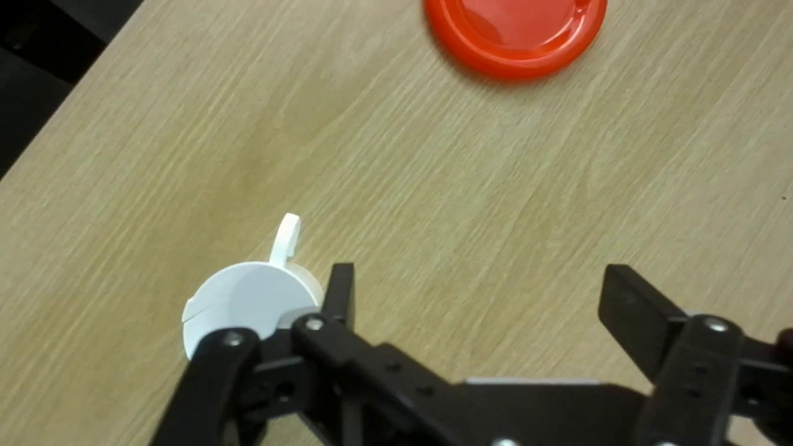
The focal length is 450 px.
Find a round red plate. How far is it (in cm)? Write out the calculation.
Position in the image: (516, 39)
Edges: (439, 39), (593, 39)
Span in the image = 593 - 439 = 154 px
Actual span: about 10.7 cm
Distance from the camera = focal length * actual span / span in the image = 450 * 10.7 / 154 = 31.3 cm
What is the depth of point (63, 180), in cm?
29.9
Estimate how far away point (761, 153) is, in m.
0.340
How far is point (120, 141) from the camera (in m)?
0.302
